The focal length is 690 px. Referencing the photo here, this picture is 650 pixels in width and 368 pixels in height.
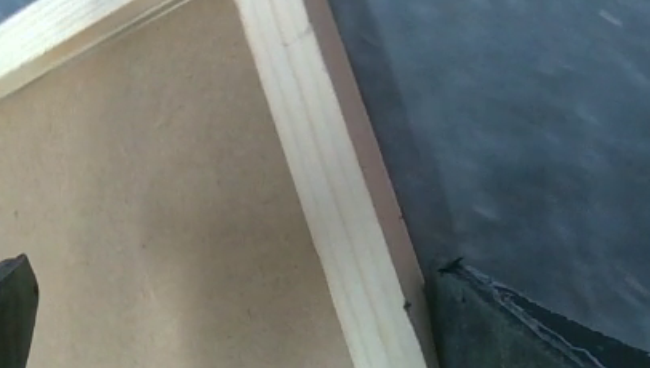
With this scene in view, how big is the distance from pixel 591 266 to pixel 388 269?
42 millimetres

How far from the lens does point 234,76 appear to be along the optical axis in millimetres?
167

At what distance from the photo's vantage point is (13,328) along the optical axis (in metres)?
0.13

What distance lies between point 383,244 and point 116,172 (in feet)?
0.25

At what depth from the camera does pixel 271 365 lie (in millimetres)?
166

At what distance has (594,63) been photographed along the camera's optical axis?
149 mm

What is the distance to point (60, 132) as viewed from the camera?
185mm

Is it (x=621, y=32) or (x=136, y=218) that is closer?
(x=621, y=32)

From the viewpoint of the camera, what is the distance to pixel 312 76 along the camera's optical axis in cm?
15.0

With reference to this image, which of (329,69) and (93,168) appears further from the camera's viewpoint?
(93,168)

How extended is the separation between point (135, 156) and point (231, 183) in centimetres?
2.9

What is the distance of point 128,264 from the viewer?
17.9 centimetres

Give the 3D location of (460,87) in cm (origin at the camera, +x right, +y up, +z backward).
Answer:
(2.9, 2.1, -15.8)

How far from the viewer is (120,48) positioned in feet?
0.58

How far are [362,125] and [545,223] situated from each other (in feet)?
0.14

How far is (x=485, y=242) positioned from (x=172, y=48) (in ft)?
0.29

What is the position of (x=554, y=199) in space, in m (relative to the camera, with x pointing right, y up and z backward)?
(0.047, -0.003, -0.152)

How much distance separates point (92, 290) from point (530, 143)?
0.384ft

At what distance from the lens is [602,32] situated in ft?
0.49

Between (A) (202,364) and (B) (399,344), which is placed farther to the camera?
(A) (202,364)

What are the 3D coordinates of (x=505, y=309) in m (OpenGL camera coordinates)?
(0.028, -0.020, -0.114)
